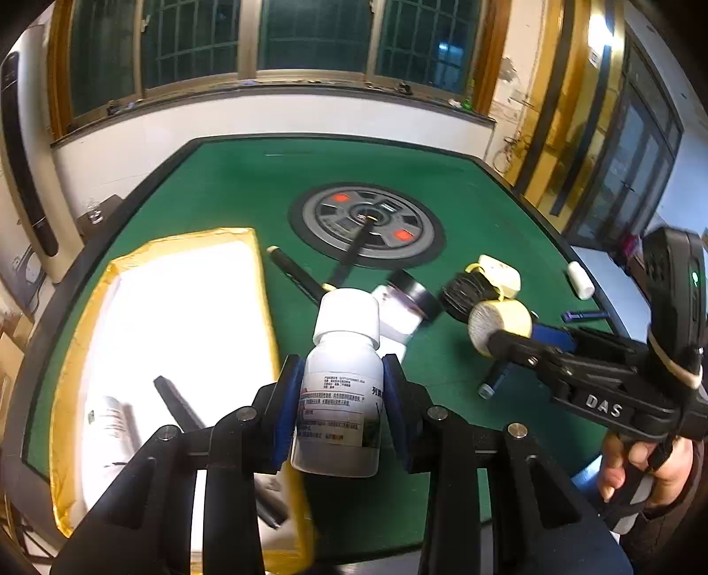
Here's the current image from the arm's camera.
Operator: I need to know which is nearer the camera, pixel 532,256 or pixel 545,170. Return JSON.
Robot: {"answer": "pixel 532,256"}
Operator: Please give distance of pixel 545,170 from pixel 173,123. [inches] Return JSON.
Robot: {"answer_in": 81.0}
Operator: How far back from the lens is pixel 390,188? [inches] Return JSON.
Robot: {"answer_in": 18.3}
